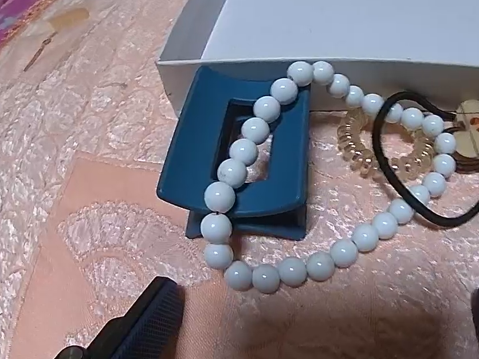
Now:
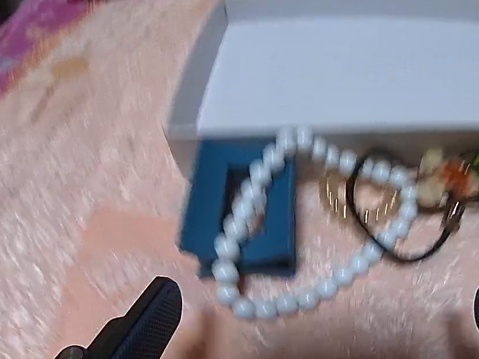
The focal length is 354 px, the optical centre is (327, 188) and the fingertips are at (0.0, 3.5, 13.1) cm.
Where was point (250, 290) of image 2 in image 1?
[247, 251]
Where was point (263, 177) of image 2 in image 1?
[270, 109]
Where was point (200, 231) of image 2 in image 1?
[189, 175]
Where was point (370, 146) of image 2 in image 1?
[399, 91]
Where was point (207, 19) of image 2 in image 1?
out of view
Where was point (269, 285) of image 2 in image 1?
[272, 247]
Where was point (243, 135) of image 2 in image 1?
[250, 65]
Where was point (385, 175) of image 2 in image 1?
[417, 121]
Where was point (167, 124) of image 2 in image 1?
[164, 60]
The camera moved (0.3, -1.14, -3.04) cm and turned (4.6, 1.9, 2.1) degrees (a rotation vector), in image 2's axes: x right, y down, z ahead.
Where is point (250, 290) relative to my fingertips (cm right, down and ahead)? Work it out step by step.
Same point in image 1: (247, 251)
Lens distortion: too large to triangulate
Depth ≈ 15.0 cm
Right of the camera ≈ -3.4 cm
Down from the camera ≈ 4.5 cm
From the fingertips = (right, down, depth) − fingertips = (-3.4, 4.5, 15.0) − (0.0, 3.5, 13.1) = (-3.4, 1.0, 1.9) cm
If I closed now, would that point be between the fingertips? no
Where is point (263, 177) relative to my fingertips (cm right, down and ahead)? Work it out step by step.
Same point in image 1: (270, 109)
Lens distortion: small
Corrected for the turn = (270, 109) rotated by (-4.6, -1.9, -2.1) degrees = (256, 140)
Disparity in y = 140 − 177 = -37 px
Pixels from centre = 140 − 188 = -48 px
Depth = (focal length × move down − pixels from centre × move ahead) ÷ disparity = (354 × (-1.14) − (-48) × (-3.04)) ÷ (-37) = (-403.56 − 145.92) ÷ (-37) = -549.48 ÷ (-37) = 14.9 cm
Right of the camera = (x − centre x) × depth ÷ focal length = (263 − 327) × 14.9 ÷ 354 = -2.7 cm
Down from the camera = (y − centre y) × depth ÷ focal length = (177 − 188) × 14.9 ÷ 354 = -0.5 cm
From the fingertips = (right, down, depth) − fingertips = (-2.7, -0.5, 14.9) − (0.0, 3.5, 13.1) = (-2.7, -4.0, 1.8) cm
If I closed now, would that point be between the fingertips? no
